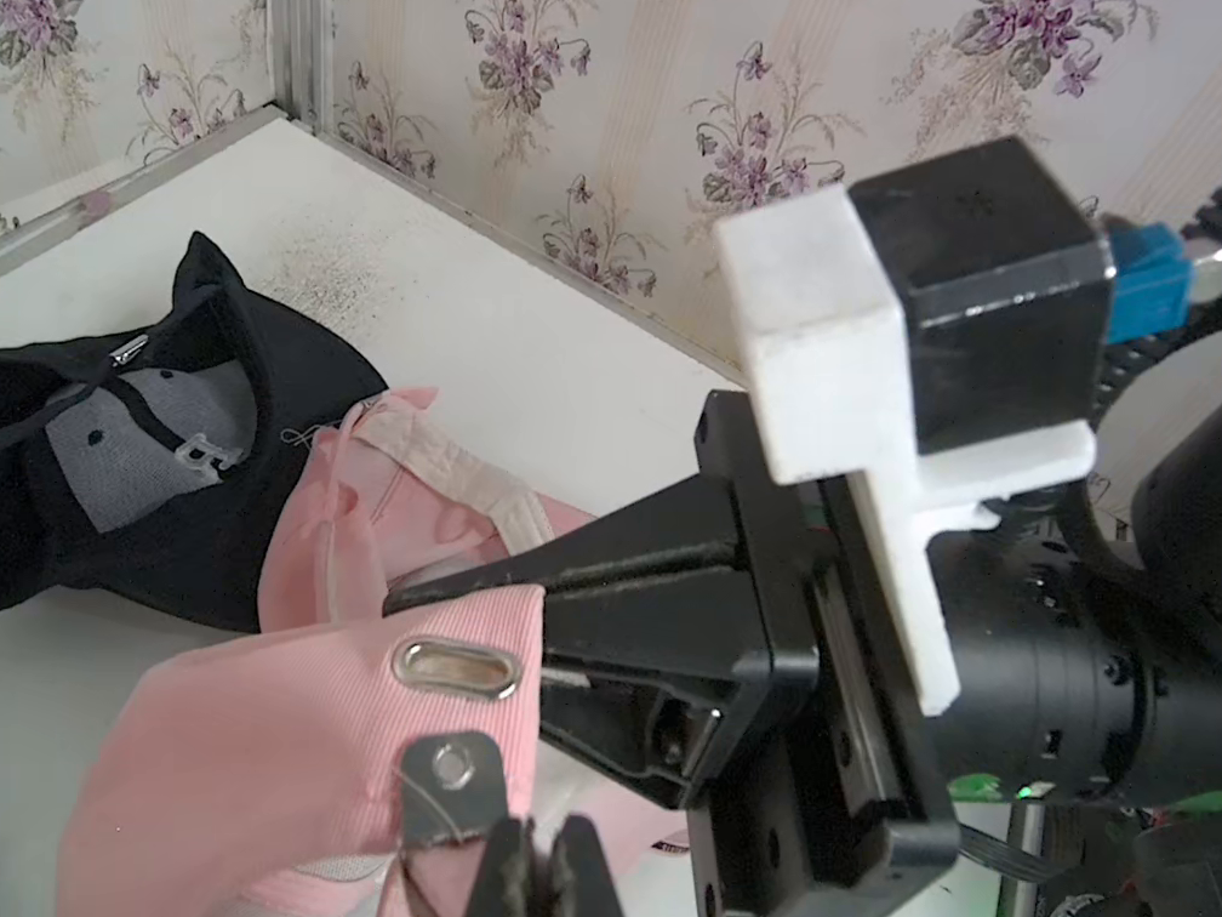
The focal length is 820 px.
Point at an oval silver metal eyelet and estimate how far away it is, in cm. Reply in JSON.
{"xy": [452, 668], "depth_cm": 16.2}
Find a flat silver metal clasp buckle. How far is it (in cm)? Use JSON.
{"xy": [449, 779], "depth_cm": 15.0}
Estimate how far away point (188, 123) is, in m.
0.71
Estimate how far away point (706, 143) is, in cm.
62.9
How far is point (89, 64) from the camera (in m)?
0.61
